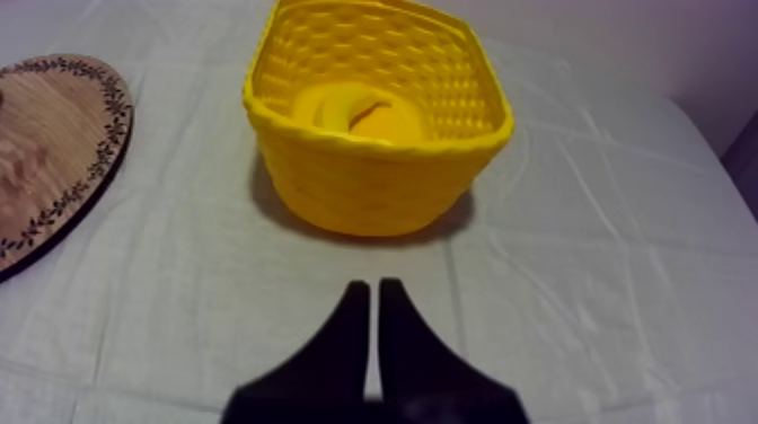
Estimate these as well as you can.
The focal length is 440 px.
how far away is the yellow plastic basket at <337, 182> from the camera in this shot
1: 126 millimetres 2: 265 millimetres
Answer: 2: 265 millimetres
